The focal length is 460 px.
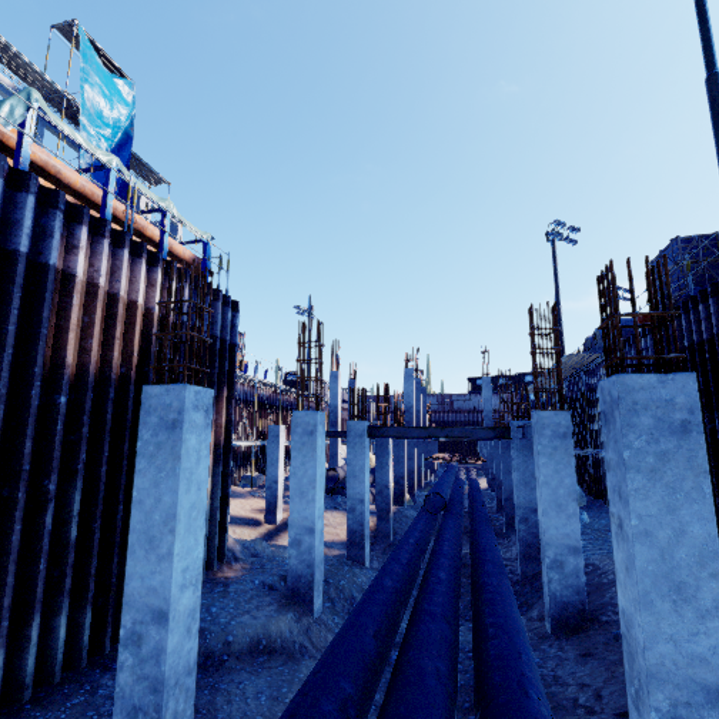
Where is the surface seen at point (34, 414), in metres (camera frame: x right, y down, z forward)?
(-4.72, 0.80, 6.31)

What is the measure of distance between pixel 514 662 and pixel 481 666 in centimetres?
35

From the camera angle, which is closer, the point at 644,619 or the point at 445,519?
the point at 644,619

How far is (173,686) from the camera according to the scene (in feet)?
15.7

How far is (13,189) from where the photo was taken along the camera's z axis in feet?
20.3

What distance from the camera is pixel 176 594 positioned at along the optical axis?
488cm

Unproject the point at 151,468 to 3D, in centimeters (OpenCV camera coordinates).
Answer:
(-240, 126, 511)

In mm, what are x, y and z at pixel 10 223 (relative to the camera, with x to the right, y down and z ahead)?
(-4973, -1933, 6124)

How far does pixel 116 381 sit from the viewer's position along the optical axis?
8102mm

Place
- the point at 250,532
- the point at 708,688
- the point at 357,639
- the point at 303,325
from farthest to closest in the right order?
the point at 250,532 → the point at 303,325 → the point at 357,639 → the point at 708,688

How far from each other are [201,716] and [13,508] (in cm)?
377

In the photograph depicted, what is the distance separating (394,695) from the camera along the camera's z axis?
4.18 m

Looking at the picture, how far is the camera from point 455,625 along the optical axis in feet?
20.4

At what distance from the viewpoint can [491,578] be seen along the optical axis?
7.75 m

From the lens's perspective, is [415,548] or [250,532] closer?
[415,548]

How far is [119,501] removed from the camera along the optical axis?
7905 mm

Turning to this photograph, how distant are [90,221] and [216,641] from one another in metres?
7.49

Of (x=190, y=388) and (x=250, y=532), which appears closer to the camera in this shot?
(x=190, y=388)

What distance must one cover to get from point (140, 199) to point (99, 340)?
23968 millimetres

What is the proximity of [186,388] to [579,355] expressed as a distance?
61.4 feet

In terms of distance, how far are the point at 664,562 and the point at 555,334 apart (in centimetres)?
621

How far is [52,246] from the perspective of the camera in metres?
6.67

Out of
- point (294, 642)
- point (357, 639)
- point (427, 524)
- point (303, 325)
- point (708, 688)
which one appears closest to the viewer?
point (708, 688)
